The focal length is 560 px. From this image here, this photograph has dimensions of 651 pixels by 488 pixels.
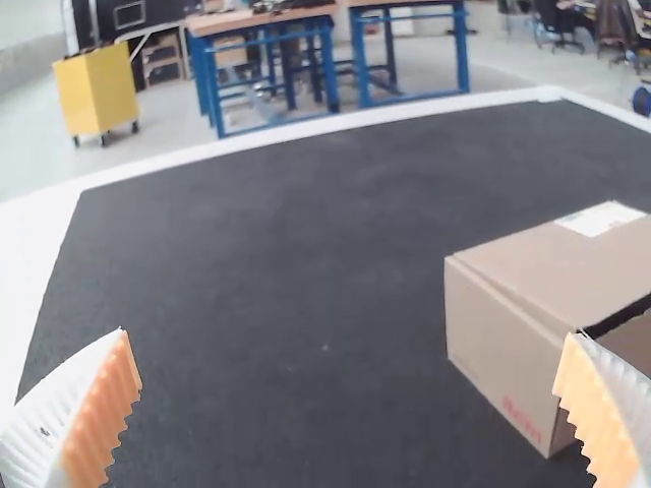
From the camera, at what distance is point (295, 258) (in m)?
0.583

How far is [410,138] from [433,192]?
0.245m

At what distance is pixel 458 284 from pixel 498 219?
0.908 feet

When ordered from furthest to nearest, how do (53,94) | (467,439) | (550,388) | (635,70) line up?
1. (53,94)
2. (635,70)
3. (467,439)
4. (550,388)

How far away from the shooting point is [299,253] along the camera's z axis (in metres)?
0.595

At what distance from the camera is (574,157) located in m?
0.786

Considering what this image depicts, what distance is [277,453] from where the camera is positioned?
0.345 m

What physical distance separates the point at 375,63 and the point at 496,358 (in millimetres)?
4685

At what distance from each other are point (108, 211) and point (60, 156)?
3.947 m

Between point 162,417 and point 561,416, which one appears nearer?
point 561,416

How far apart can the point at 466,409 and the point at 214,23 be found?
2.627 metres

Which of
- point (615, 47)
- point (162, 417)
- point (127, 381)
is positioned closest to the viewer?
point (127, 381)

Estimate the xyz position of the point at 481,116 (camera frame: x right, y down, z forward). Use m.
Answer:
(0.247, -0.261, 1.013)

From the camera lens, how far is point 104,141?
413.9 cm

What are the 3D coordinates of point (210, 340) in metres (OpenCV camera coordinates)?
(-0.122, 0.074, 0.468)

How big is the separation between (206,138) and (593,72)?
3568 mm

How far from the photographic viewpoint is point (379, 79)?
4046mm

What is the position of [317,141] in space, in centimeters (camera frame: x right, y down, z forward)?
(-5.7, -19.3, 95.3)

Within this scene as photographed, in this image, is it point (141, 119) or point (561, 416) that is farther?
point (141, 119)

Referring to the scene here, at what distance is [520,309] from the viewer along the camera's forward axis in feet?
1.016

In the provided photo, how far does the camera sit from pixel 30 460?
7.9 centimetres

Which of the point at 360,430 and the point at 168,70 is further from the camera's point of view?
the point at 168,70

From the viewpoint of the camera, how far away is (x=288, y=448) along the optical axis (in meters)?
0.350
